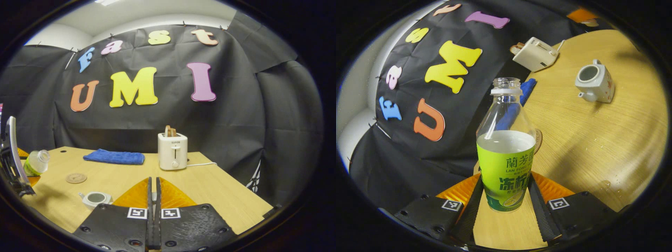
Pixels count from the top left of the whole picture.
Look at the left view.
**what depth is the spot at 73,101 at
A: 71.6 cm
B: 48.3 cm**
A: 71.6 cm

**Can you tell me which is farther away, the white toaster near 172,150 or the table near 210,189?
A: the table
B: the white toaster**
B: the white toaster

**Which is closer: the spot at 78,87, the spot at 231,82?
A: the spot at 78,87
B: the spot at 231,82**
B: the spot at 231,82

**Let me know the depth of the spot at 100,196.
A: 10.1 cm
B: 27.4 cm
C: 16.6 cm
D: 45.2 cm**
C: 16.6 cm

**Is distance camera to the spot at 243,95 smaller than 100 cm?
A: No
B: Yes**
B: Yes

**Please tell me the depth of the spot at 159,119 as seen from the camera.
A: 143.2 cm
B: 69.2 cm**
B: 69.2 cm

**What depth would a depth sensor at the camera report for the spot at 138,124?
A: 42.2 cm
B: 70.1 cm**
B: 70.1 cm

